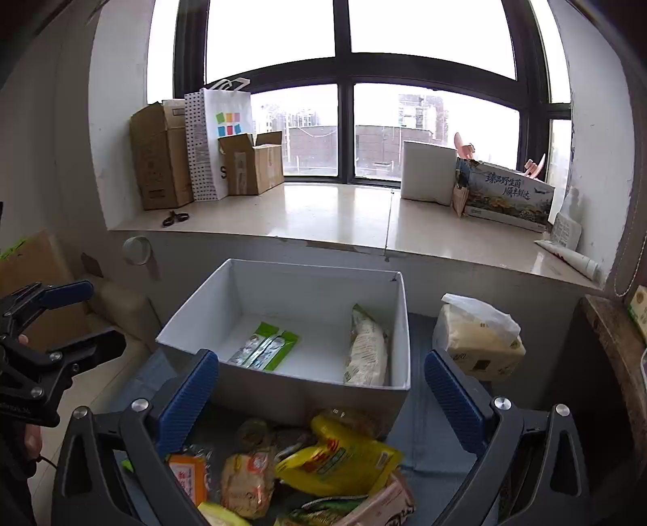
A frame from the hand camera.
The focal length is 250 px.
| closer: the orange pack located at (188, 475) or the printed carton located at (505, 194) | the orange pack |
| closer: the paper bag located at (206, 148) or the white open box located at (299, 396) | the white open box |
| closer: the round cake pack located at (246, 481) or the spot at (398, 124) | the round cake pack located at (246, 481) |
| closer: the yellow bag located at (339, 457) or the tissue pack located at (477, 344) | the yellow bag |
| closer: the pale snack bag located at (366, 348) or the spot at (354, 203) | the pale snack bag located at (366, 348) |
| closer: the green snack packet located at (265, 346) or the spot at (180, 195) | the green snack packet located at (265, 346) |
